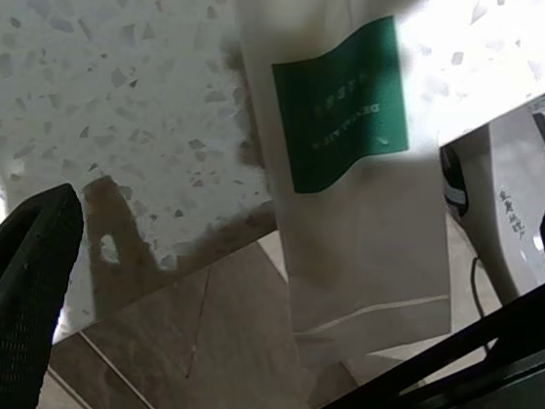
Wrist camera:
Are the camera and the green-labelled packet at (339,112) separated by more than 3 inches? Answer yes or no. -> yes
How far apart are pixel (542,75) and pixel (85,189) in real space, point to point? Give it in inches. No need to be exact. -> 4 inches
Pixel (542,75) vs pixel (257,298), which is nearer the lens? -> pixel (542,75)
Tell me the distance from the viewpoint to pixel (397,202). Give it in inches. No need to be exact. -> 6 inches
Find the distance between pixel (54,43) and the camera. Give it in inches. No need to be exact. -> 5 inches
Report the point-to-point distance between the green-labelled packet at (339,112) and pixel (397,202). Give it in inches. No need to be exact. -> 1 inch
